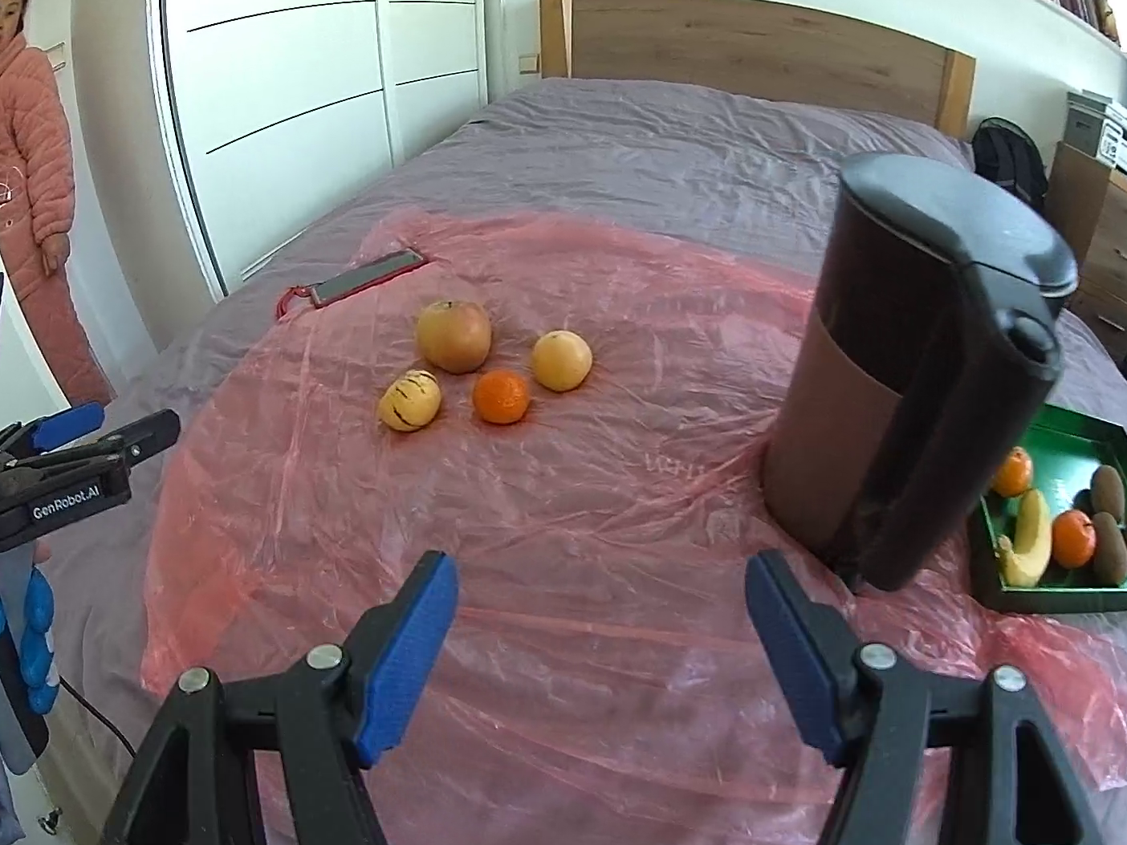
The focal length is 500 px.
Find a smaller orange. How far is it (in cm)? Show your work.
Position in the image: (502, 396)
Endpoints: (472, 396), (530, 396)
Apparent span = 530 - 472 = 58 px
Physical span ≈ 4.6 cm
Distance = focal length * physical span / apparent span = 500 * 4.6 / 58 = 39.7 cm
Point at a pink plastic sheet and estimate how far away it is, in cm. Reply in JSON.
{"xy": [604, 741], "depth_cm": 20.8}
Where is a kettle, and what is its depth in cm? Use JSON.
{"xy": [929, 356], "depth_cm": 17.2}
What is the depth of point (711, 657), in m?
0.242
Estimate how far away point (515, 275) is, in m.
0.521
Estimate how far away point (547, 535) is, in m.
0.304
